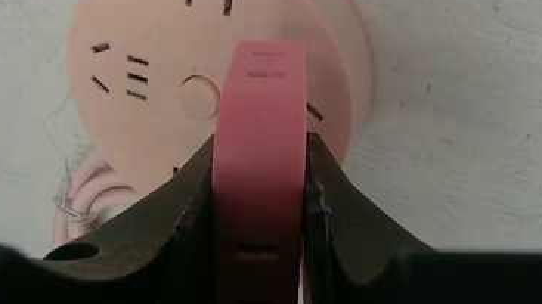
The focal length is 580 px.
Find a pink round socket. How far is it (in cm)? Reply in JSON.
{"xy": [164, 15], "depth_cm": 17.8}
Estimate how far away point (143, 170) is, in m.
0.207
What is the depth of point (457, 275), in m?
0.033
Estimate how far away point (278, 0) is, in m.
0.164
